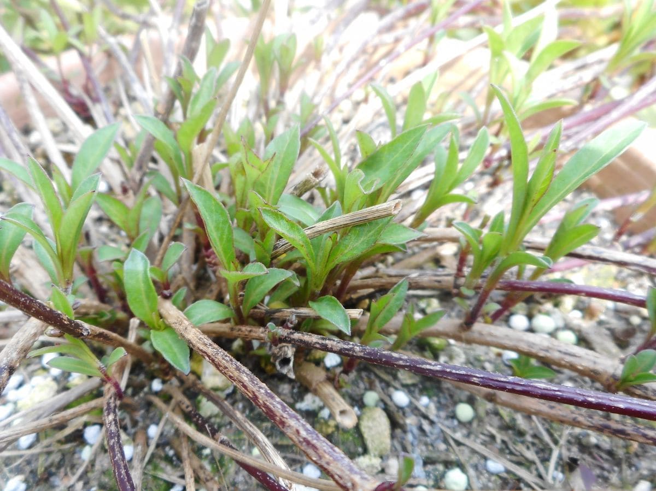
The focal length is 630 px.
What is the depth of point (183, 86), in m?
0.213
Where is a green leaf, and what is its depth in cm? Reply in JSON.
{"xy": [584, 166], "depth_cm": 17.2}
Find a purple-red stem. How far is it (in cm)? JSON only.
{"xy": [115, 442], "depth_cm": 17.1}
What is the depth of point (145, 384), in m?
0.208
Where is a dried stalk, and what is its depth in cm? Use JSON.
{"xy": [271, 404], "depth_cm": 15.5}
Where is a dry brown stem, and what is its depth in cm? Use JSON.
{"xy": [326, 393], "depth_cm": 19.5}
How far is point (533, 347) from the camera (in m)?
0.202
